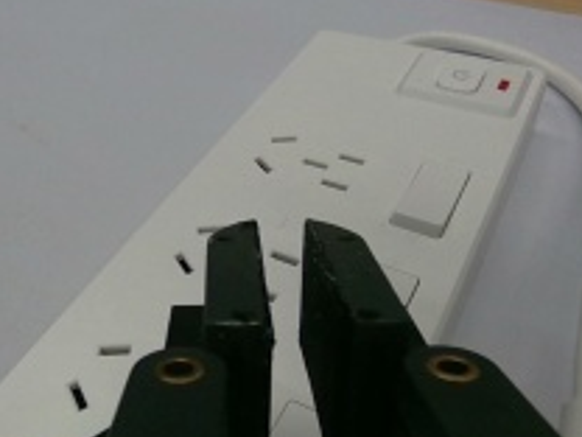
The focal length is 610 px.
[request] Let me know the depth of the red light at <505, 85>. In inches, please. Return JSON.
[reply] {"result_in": 8.1}
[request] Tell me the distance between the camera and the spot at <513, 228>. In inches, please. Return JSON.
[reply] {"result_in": 7.8}
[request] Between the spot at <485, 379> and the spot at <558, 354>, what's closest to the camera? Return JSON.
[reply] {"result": "spot at <485, 379>"}
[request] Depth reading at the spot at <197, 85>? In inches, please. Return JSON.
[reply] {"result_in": 10.4}
